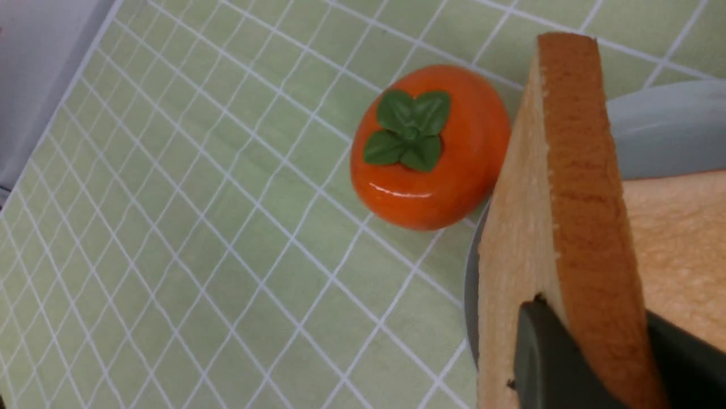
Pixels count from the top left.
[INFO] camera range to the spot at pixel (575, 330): 96 millimeters
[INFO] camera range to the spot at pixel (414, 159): 260 millimeters
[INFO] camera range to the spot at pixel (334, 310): 339 millimeters
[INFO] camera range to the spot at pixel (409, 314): 305 millimeters
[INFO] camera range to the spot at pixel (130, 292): 490 millimeters
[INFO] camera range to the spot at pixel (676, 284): 193 millimeters
